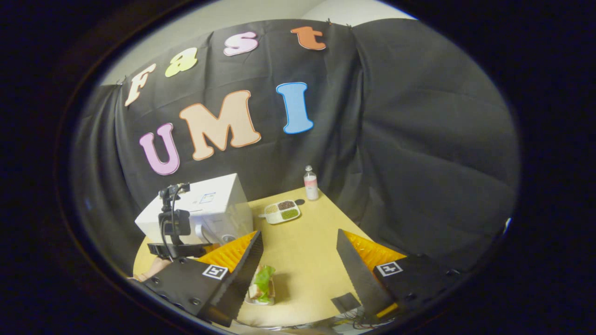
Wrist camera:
Depth reading at the spot at [204, 106], in inches? Tell me briefly.
The depth at the spot at [204, 106] is 20 inches.

Is the spot at [387, 125] less than 10 inches out from the lens? Reply YES or NO.
NO

What distance separates the spot at [294, 104] from the spot at [387, 125], in inches? Answer in a sentence.
A string stretched from the spot at [294, 104] to the spot at [387, 125] would measure 19 inches.

How far back from the lens is the spot at [294, 104], in inches? Answer in a sentence.
The camera sees the spot at [294, 104] at a depth of 25 inches.

Give an estimate of the distance between the spot at [332, 265] and the spot at [269, 239]. Use inches. Answer in a sentence.
Measured in 3D, the distance from the spot at [332, 265] to the spot at [269, 239] is 10 inches.

Depth estimate for the spot at [231, 196], please. Use inches. Answer in a sentence.
The range from the camera to the spot at [231, 196] is 16 inches.

Please give distance of the spot at [231, 196] from the spot at [254, 132]. Use inches. Answer in a sentence.
Going straight from the spot at [231, 196] to the spot at [254, 132] covers 14 inches.

